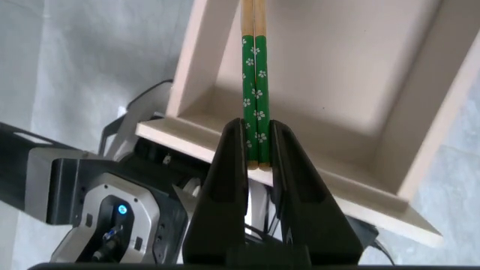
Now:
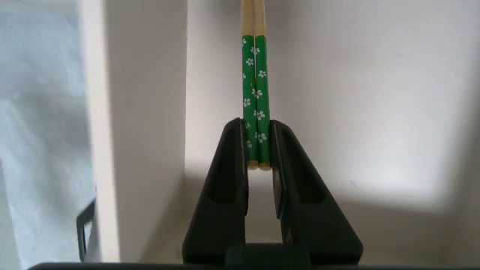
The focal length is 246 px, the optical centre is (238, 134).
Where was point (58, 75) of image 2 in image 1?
[109, 18]
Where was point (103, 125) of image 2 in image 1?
[200, 11]
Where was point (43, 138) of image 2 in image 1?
[80, 68]
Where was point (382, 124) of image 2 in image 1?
[344, 68]
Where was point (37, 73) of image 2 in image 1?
[92, 13]
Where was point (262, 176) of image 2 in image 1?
hidden
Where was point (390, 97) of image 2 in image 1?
[351, 53]
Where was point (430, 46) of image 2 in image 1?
[378, 26]
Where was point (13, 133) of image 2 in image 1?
[56, 59]
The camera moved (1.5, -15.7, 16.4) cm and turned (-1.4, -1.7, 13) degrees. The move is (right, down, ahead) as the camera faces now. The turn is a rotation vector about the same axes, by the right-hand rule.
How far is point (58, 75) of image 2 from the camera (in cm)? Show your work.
In image 1: (109, 18)
Lens distortion: small
Corrected for the turn = (109, 18) rotated by (1.4, 1.7, -13) degrees = (94, 44)
Parallax in x = 94 − 58 = 36 px
Pixels from centre = 94 − 238 = -144 px
Depth = (focal length × move right − pixels from centre × move ahead) ÷ parallax = (246 × 1.5 − (-144) × 16.4) ÷ 36 = (369 − (-2361.6)) ÷ 36 = 2730.6 ÷ 36 = 75.8 cm
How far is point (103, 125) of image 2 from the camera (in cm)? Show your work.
In image 1: (200, 11)
Lens distortion: small
Corrected for the turn = (200, 11) rotated by (1.4, 1.7, -13) degrees = (179, 15)
Parallax in y = 15 − 125 = -110 px
Pixels from centre = 15 − 134 = -119 px
Depth = (focal length × move down − pixels from centre × move ahead) ÷ parallax = (246 × (-15.7) − (-119) × 16.4) ÷ (-110) = (-3862.2 − (-1951.6)) ÷ (-110) = -1910.6 ÷ (-110) = 17.4 cm
